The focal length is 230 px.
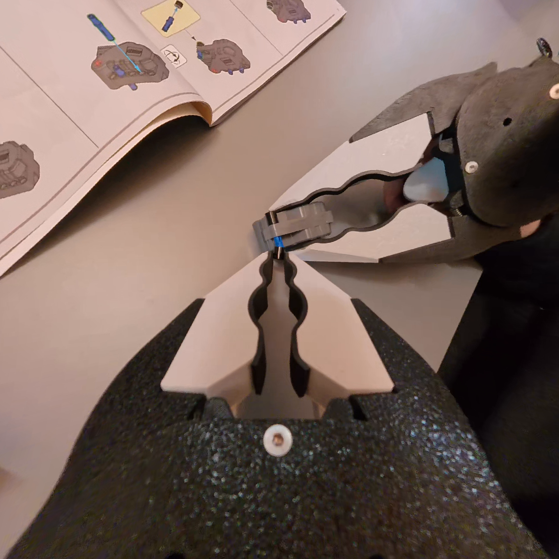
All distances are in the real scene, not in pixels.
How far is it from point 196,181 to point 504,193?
0.619ft

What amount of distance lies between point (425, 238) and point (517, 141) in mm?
59

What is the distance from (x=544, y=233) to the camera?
0.209m

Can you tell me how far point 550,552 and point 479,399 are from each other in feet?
0.290

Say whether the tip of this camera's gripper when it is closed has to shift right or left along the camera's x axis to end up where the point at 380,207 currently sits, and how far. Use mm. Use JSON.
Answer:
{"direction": "right", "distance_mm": 97}

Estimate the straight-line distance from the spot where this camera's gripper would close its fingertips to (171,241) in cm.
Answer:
7.8

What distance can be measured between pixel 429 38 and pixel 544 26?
0.863ft

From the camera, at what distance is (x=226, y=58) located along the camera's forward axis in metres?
0.191

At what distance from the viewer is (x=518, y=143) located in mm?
116

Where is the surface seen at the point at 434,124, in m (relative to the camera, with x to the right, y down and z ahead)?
(0.082, -0.082, 0.124)

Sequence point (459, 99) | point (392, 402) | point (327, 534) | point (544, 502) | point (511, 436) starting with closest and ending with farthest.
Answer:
1. point (327, 534)
2. point (392, 402)
3. point (459, 99)
4. point (544, 502)
5. point (511, 436)

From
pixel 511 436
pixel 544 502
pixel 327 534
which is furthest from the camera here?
pixel 511 436

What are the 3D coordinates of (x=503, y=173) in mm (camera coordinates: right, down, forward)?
(114, -54, 120)

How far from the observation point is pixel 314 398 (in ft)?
0.243

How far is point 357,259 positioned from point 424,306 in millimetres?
121

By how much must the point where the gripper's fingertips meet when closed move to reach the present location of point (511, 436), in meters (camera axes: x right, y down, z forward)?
(0.178, 0.135, 0.028)

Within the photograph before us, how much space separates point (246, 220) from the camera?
0.183m

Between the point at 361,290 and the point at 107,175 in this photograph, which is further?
the point at 361,290

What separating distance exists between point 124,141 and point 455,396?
326mm

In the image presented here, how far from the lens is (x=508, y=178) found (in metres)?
0.120

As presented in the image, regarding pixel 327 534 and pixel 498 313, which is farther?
pixel 498 313

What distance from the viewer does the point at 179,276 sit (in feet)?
0.538

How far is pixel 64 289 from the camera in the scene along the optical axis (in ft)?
0.471

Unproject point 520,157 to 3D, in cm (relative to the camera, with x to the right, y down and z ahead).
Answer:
(12.0, -6.1, 11.7)

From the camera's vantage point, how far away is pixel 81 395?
140mm

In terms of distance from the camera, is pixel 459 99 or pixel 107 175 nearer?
pixel 459 99

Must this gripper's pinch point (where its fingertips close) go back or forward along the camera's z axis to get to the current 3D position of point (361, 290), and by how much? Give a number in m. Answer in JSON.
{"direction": "forward", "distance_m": 0.054}
